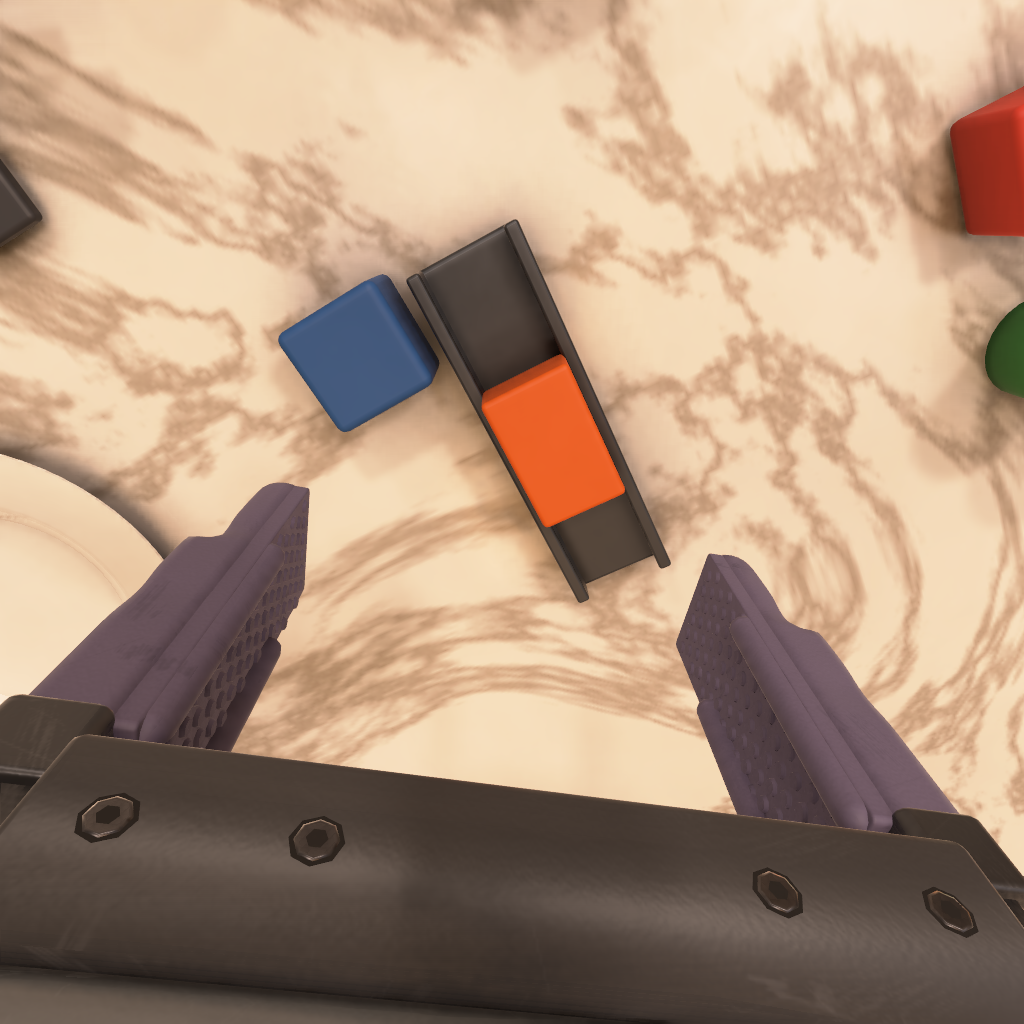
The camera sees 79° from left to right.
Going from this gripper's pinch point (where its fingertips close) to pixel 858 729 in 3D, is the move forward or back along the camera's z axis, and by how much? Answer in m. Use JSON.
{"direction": "back", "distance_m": 0.054}

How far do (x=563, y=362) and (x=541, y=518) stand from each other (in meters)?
0.086

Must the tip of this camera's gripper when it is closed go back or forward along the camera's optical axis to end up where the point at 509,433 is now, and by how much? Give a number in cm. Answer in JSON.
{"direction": "forward", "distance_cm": 17.4}

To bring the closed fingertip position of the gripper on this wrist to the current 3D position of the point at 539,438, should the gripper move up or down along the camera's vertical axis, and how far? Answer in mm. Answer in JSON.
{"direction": "up", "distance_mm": 53}

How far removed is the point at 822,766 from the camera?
9.3 centimetres

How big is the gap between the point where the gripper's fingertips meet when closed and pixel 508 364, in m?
0.223

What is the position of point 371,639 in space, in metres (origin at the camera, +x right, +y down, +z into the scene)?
(-0.102, 0.093, 0.453)

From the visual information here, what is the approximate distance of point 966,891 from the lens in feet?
0.208

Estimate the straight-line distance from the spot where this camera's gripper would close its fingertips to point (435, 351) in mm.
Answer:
244

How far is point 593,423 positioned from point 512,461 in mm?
47

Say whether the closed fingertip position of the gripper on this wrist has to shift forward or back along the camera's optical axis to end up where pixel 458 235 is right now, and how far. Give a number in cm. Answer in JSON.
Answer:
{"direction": "forward", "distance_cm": 18.8}

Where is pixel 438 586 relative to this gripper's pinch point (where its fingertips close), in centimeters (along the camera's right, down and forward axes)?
(-4.9, 3.8, 28.2)

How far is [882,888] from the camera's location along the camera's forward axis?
62 millimetres

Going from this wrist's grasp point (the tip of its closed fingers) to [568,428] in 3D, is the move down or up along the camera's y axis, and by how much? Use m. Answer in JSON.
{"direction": "up", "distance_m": 0.058}

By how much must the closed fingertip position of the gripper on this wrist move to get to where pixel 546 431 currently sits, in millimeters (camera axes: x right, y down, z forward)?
(20, -57, 174)

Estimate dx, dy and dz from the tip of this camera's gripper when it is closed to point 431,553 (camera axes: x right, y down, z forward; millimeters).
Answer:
(-53, 14, 271)

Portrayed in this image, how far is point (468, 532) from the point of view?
41.8 centimetres

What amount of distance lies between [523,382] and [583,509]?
0.078 metres

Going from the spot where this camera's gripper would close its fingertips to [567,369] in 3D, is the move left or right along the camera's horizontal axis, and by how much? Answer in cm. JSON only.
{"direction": "right", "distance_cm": 3.0}

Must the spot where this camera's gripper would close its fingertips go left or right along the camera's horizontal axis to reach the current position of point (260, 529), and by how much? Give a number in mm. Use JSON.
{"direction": "left", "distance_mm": 47}
